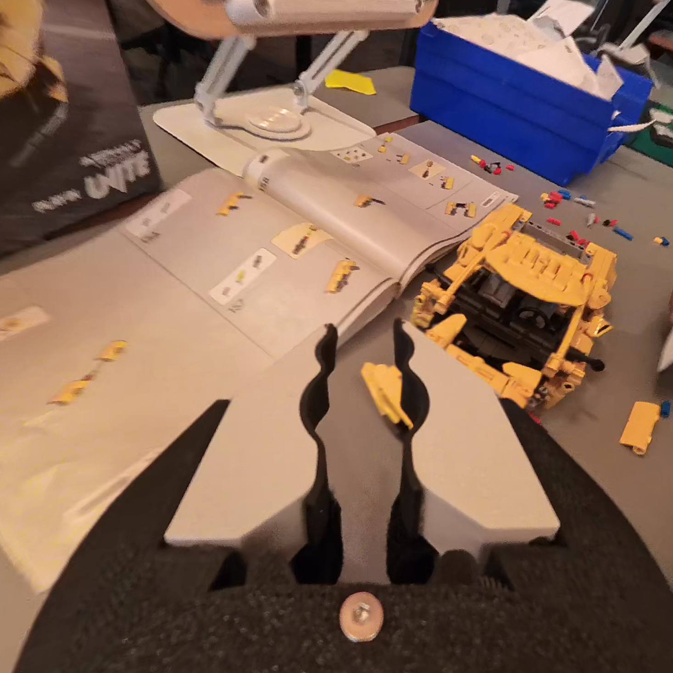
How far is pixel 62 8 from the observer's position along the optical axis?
0.829 feet

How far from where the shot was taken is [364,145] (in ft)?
1.55

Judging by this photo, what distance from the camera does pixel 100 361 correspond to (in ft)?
0.76

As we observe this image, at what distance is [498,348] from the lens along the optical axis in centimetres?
22.3

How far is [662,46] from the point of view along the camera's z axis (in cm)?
200.2

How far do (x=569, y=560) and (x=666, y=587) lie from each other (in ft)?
0.04

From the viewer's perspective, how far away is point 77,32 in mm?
263

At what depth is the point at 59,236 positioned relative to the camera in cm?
30.4

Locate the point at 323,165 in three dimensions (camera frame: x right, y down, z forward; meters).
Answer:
(-0.010, -0.167, 0.382)

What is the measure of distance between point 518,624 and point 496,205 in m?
0.46

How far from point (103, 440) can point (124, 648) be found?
0.586 ft

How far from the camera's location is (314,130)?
0.48 meters

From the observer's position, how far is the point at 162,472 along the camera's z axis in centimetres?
7.7

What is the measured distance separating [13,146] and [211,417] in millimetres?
276

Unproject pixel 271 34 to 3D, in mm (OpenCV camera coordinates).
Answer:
(-48, -237, 316)

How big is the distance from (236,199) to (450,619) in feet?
1.05

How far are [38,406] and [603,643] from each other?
255 millimetres

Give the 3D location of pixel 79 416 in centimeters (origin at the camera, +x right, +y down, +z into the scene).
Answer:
(-13.5, 4.4, 20.9)
